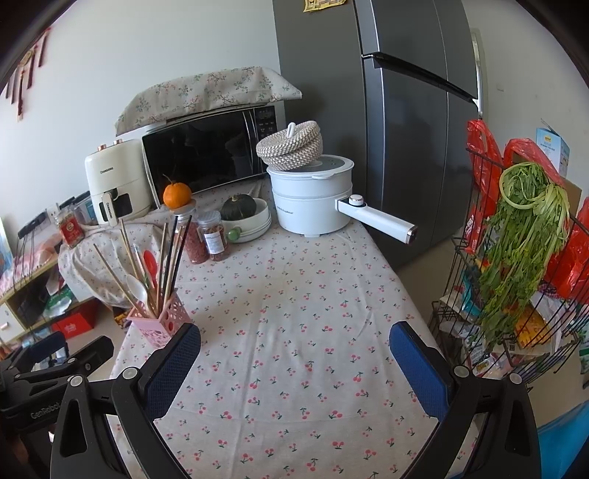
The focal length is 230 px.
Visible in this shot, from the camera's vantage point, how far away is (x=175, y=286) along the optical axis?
49.0 centimetres

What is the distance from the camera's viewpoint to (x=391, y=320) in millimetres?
361

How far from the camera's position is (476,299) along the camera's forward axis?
306 mm

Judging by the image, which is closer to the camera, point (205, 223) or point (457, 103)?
point (205, 223)

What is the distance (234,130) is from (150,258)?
1.658 ft

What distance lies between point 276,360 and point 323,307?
136mm

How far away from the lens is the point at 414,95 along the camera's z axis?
19.49 inches

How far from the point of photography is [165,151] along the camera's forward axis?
55.1cm

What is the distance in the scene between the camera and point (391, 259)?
0.82m

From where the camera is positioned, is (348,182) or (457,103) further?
(457,103)

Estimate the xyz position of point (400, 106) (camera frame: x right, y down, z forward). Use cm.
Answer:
(30.1, -44.1, 49.6)

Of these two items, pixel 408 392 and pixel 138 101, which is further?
pixel 138 101

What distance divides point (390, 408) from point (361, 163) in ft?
2.14

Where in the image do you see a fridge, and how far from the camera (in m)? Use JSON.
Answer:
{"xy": [405, 129], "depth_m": 0.544}

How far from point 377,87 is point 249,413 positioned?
76.1 centimetres

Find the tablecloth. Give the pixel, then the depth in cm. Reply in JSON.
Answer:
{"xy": [295, 294], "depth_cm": 44.8}

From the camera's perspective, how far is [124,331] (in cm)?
66.6

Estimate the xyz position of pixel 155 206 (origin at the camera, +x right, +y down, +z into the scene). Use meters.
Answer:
(-0.514, -0.195, 0.702)

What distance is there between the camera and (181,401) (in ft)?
0.87

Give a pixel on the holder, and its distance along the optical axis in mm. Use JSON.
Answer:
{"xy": [160, 324], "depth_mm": 287}
